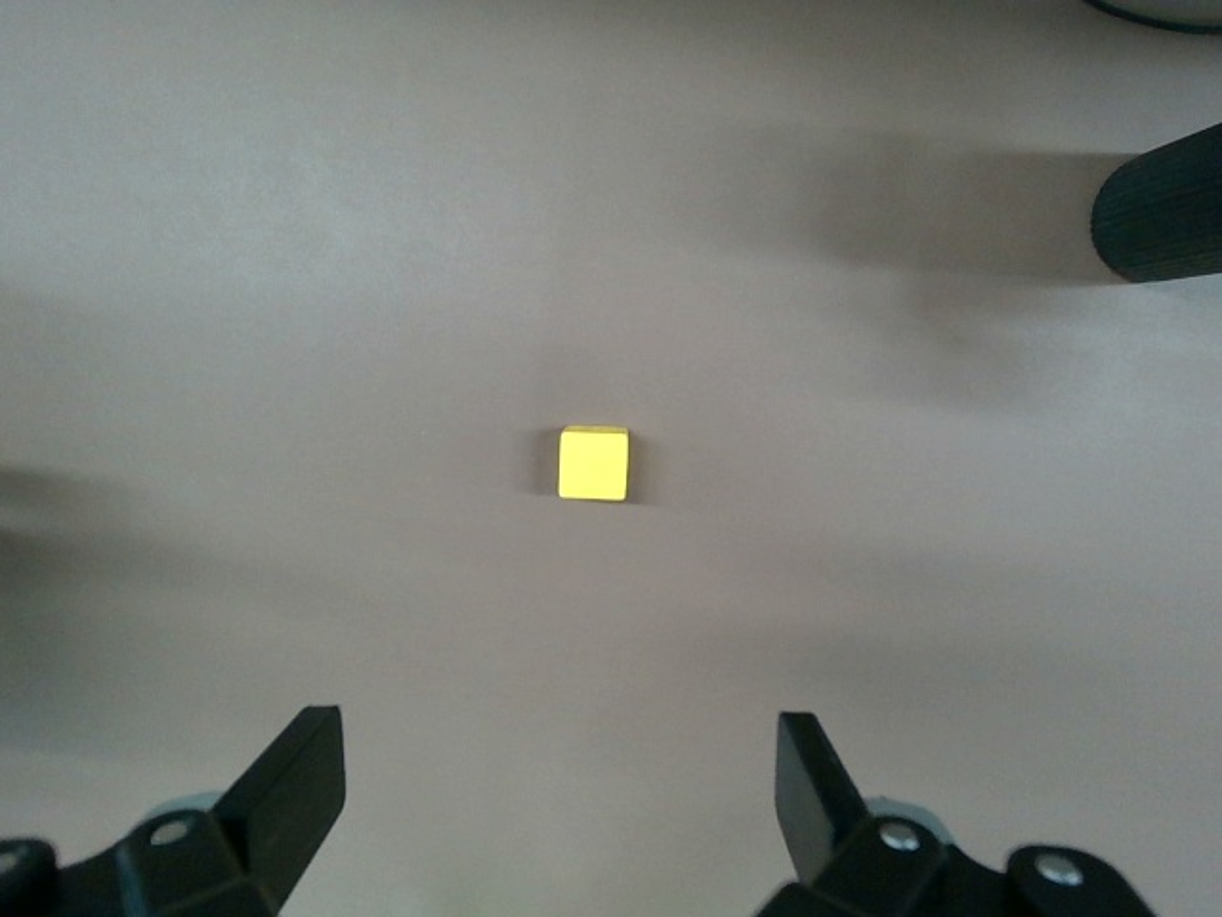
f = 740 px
Camera-to-yellow block range?

54.2cm.

Can you estimate how wide the yellow block actually is?

4.9cm.

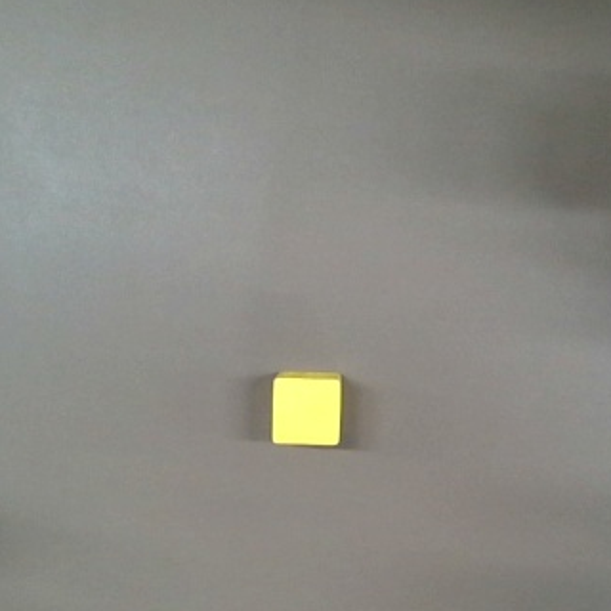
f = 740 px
Camera-to-yellow block range?

54.2cm.

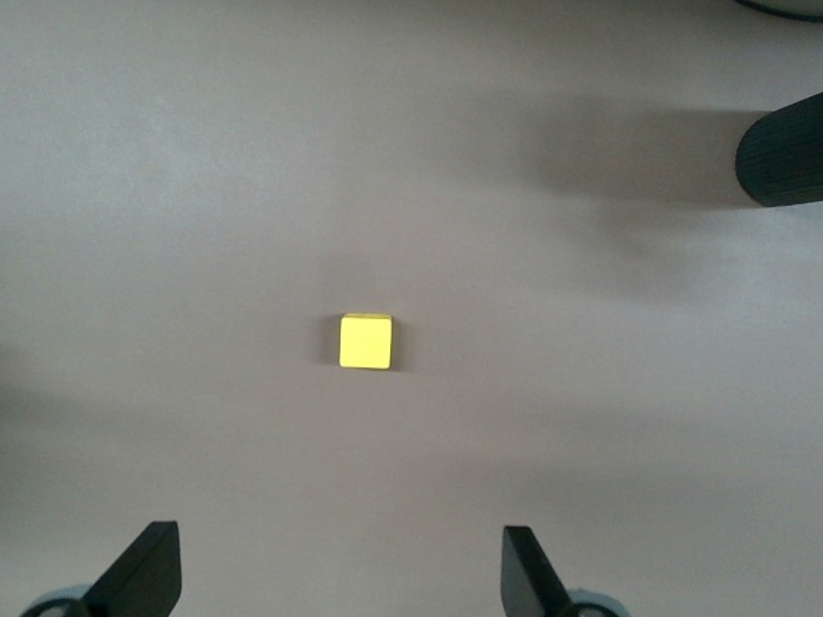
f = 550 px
Camera-to-yellow block range?

54.2cm.

